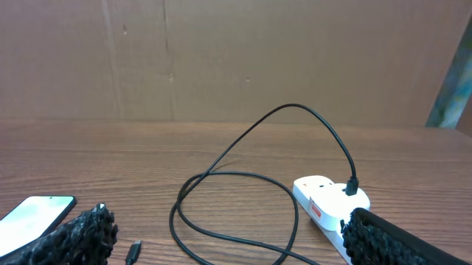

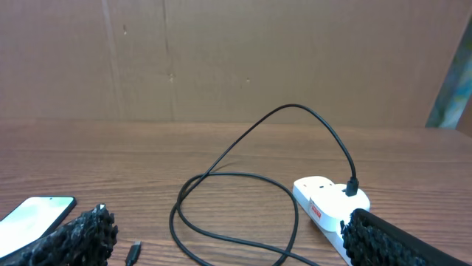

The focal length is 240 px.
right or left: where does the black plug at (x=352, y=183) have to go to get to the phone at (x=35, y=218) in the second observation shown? left
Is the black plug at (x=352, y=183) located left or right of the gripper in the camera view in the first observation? right
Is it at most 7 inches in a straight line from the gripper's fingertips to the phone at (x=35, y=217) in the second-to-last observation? no
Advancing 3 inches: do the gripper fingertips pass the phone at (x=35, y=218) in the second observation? no
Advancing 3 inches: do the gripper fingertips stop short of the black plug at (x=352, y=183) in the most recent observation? yes
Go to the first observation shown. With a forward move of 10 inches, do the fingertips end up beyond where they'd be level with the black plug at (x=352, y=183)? yes
